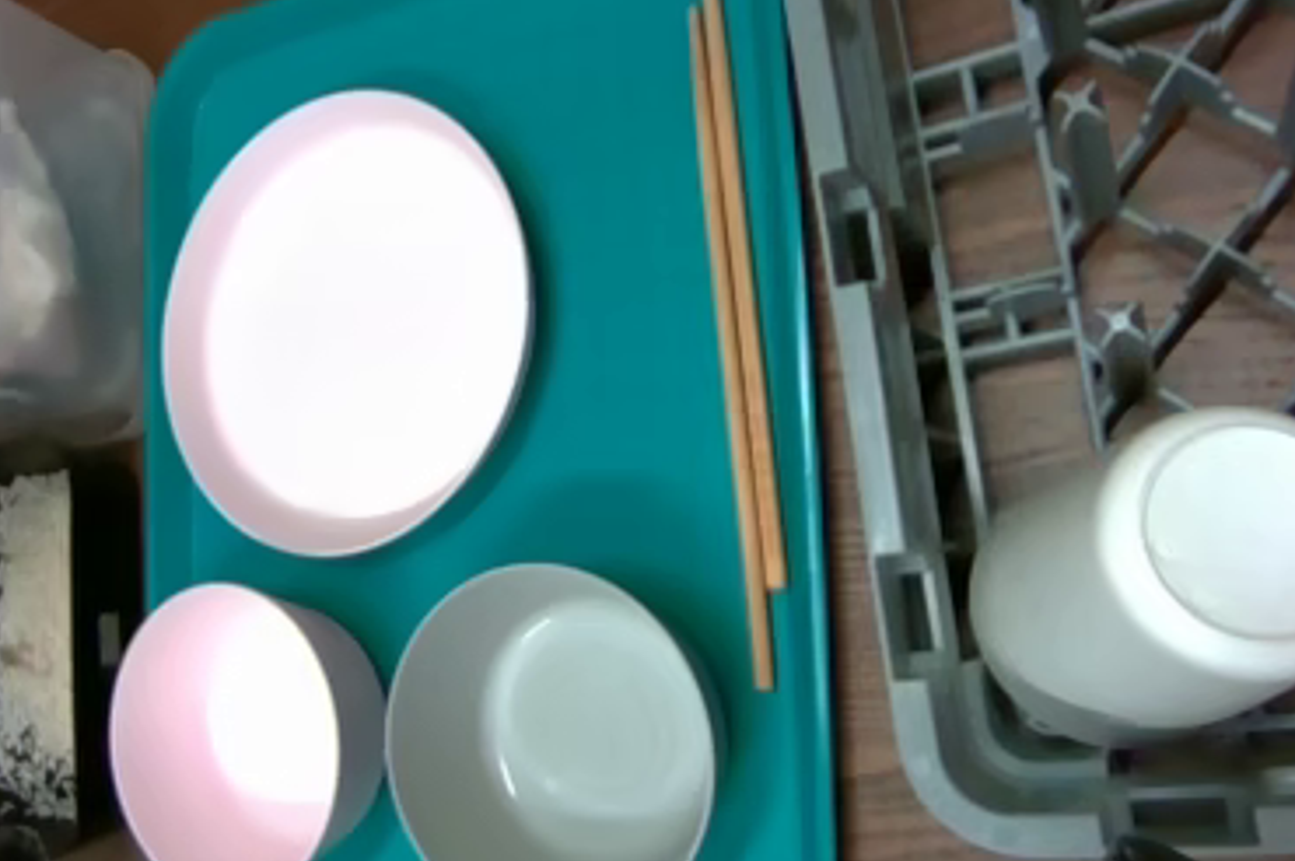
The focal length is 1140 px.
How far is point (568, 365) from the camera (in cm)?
42.2
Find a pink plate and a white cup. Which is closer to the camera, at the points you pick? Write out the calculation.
Pink plate: pixel (348, 306), depth ≈ 46.8 cm
White cup: pixel (1181, 582), depth ≈ 22.1 cm
Comparison: 22.1 < 46.8
Closer to the camera: white cup
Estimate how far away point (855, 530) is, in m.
0.367
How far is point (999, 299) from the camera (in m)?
0.334
